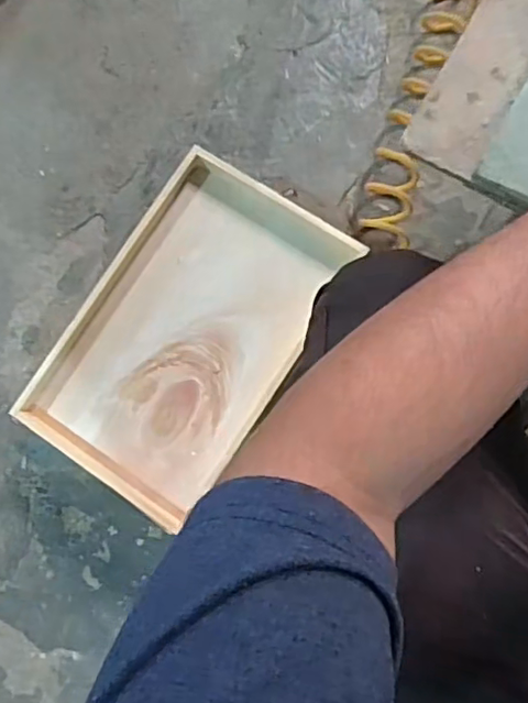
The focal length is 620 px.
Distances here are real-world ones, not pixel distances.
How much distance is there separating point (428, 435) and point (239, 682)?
0.118 metres

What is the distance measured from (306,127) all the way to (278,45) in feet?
0.435

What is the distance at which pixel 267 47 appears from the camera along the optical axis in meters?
0.900

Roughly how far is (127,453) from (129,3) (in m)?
0.671

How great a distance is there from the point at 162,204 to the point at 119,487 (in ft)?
1.111

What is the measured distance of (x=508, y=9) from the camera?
0.413 metres

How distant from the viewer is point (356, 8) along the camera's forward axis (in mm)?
904

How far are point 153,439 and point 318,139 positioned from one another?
48.0cm

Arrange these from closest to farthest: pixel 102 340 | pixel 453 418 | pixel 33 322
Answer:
pixel 453 418 < pixel 102 340 < pixel 33 322

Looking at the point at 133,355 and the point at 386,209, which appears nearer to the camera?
the point at 133,355

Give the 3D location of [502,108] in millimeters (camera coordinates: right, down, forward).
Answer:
(145, -151, 402)

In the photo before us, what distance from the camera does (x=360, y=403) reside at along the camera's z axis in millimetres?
251

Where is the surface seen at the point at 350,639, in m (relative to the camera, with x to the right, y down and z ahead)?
(0.027, 0.094, 0.211)

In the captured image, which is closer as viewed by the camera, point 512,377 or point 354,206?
point 512,377

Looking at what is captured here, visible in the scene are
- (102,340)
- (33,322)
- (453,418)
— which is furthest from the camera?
(33,322)

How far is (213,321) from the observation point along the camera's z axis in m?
0.743

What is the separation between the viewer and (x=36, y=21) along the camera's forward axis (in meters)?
0.900

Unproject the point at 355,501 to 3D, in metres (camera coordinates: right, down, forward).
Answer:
(0.035, 0.058, 0.251)

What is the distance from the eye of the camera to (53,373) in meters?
0.718

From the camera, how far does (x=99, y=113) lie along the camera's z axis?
88.4cm

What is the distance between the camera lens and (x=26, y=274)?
2.915ft

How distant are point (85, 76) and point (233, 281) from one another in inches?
16.75
